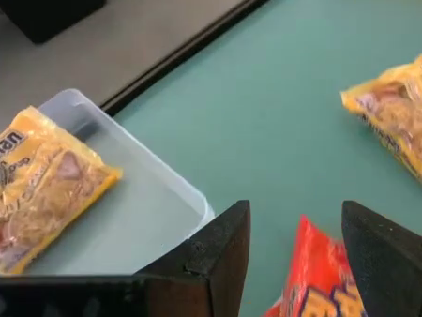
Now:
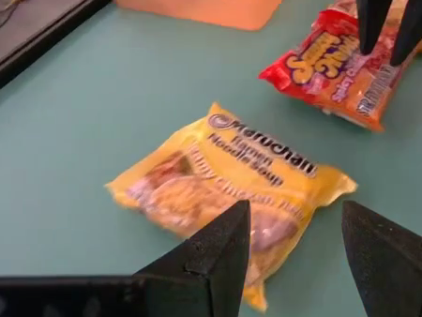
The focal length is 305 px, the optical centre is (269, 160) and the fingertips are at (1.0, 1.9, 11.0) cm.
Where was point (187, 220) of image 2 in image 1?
[402, 126]
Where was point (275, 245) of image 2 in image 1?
out of view
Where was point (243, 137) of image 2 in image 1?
out of view
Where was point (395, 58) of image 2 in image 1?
out of view
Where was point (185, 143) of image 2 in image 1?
[400, 76]
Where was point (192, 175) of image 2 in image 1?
[408, 99]
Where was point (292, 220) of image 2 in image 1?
out of view
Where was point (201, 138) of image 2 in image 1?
[414, 75]
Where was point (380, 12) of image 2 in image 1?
out of view
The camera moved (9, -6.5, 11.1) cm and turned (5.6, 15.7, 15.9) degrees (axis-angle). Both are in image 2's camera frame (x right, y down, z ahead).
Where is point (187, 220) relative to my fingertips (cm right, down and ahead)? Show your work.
Match in image 1: (402, 126)
Lens distortion: small
Corrected for the turn = (402, 126) rotated by (-5.6, -15.7, -15.9) degrees = (302, 136)
Disparity in x = 302 − 187 = 115 px
Pixels from centre = 302 − 269 = 33 px
Depth = (focal length × move right − pixels from centre × move ahead) ÷ disparity = (305 × 9 − 33 × 11.1) ÷ 115 = (2745 − 366.3) ÷ 115 = 2378.7 ÷ 115 = 20.7 cm
Right of the camera = (x − centre x) × depth ÷ focal length = (187 − 269) × 20.7 ÷ 305 = -5.6 cm
Down from the camera = (y − centre y) × depth ÷ focal length = (220 − 160) × 20.7 ÷ 305 = 4.1 cm
Offset = (right, down, depth) − fingertips = (-5.6, 4.1, 20.7) − (1.0, 1.9, 11.0) = (-6.6, 2.2, 9.7) cm
Is that point where the fingertips would close? no
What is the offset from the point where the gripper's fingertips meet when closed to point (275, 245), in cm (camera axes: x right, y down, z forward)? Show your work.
Match in image 1: out of view, so can't triangulate
Depth by eye ≈ 19.6 cm
Right of the camera = (x − centre x) × depth ÷ focal length = (275 − 269) × 19.6 ÷ 305 = 0.4 cm
Down from the camera = (y − centre y) × depth ÷ focal length = (245 − 160) × 19.6 ÷ 305 = 5.5 cm
Offset = (right, down, depth) − fingertips = (0.4, 5.5, 19.6) − (1.0, 1.9, 11.0) = (-0.6, 3.6, 8.6) cm
Is that point where the fingertips would close? no
